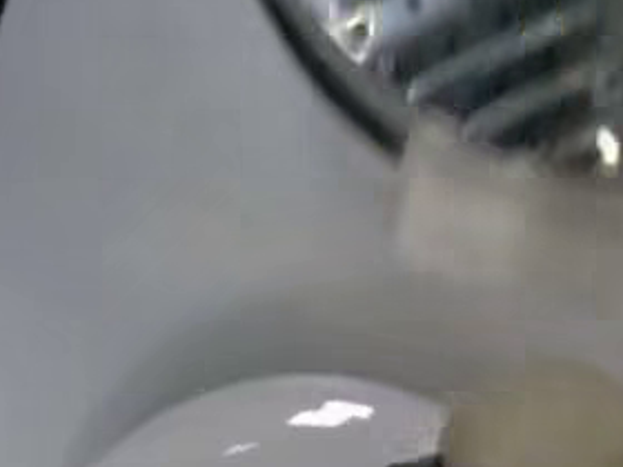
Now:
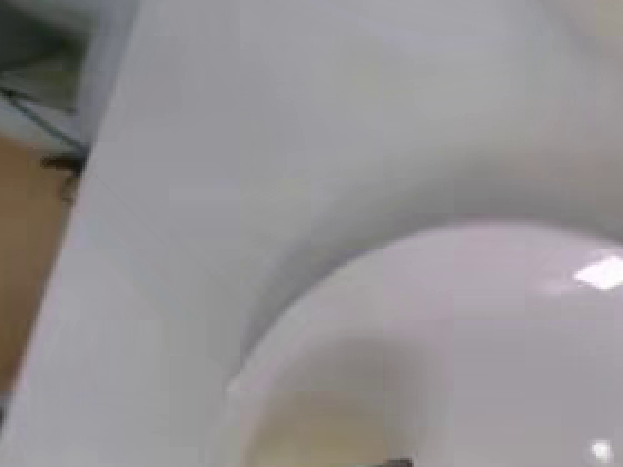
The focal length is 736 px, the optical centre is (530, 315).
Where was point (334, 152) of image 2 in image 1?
[149, 301]
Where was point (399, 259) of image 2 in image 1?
[207, 408]
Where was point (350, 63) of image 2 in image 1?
[164, 216]
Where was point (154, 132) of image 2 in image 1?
out of view
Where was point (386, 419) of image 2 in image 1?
out of view
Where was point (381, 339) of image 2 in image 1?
out of view
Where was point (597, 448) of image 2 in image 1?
out of view
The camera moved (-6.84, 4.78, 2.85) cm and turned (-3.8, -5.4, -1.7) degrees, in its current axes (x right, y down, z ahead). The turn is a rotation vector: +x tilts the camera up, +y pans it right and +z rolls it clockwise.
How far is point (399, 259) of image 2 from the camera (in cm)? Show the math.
Match in image 1: (207, 408)
Lens distortion: small
With the camera's turn undone = (207, 408) rotated by (3.8, 5.4, 1.7) degrees = (286, 348)
Parallax in x = 286 − 399 = -113 px
Pixels from centre = 286 − 530 = -244 px
Depth = (focal length × move right − pixels from centre × move ahead) ÷ parallax = (736 × (-6.84) − (-244) × 2.85) ÷ (-113) = (-5034.24 − (-695.4)) ÷ (-113) = -4338.84 ÷ (-113) = 38.4 cm
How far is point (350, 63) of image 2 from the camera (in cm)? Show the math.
Match in image 1: (164, 216)
Lens distortion: small
With the camera's turn undone = (164, 216) rotated by (3.8, 5.4, 1.7) degrees = (247, 161)
Parallax in x = 247 − 350 = -103 px
Pixels from centre = 247 − 530 = -283 px
Depth = (focal length × move right − pixels from centre × move ahead) ÷ parallax = (736 × (-6.84) − (-283) × 2.85) ÷ (-103) = (-5034.24 − (-806.55)) ÷ (-103) = -4227.69 ÷ (-103) = 41.0 cm
